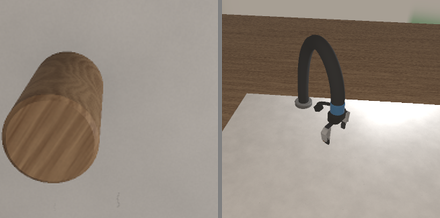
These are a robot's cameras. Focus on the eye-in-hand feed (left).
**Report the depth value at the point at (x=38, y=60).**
14.0 cm

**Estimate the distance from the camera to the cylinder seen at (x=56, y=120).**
9.7 cm

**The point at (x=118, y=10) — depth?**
13.5 cm

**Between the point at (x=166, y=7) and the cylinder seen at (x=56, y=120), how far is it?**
5.7 cm

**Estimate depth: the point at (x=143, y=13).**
13.5 cm

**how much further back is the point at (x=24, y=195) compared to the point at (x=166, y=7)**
2.1 cm

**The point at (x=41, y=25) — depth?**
13.7 cm

